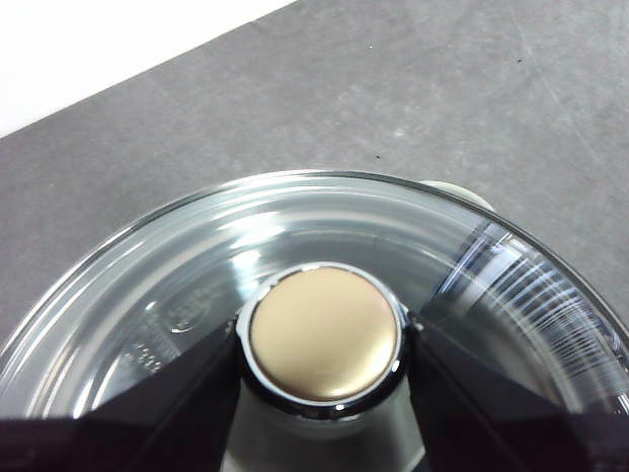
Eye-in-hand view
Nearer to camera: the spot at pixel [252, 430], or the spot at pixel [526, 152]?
The spot at pixel [252, 430] is closer to the camera.

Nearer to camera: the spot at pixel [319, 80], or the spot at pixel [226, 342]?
The spot at pixel [226, 342] is closer to the camera.

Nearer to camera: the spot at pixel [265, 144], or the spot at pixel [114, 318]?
The spot at pixel [114, 318] is closer to the camera.

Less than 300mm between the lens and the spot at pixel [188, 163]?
no

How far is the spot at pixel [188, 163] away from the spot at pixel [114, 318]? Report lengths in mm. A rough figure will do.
Roughly 304mm.

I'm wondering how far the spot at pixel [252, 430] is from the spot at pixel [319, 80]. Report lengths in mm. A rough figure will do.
Looks like 458mm.

